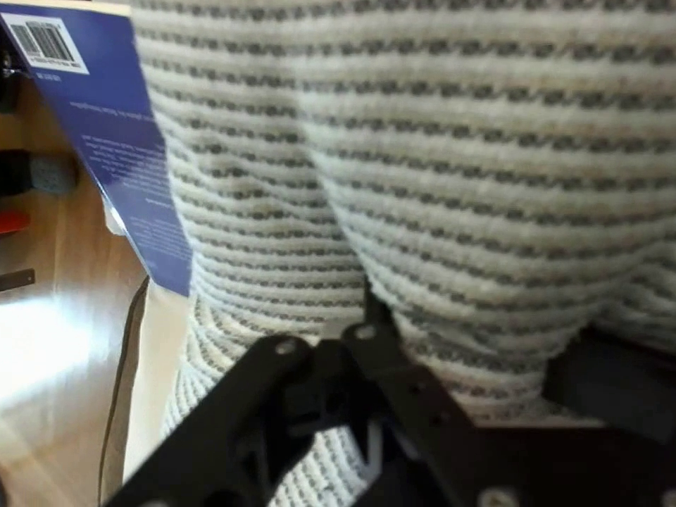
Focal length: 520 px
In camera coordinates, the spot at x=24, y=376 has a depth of 1987 mm.
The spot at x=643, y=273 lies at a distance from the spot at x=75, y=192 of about 1599 mm.
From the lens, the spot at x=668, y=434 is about 75 mm away.
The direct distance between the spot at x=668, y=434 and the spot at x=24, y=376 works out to 2305 mm.
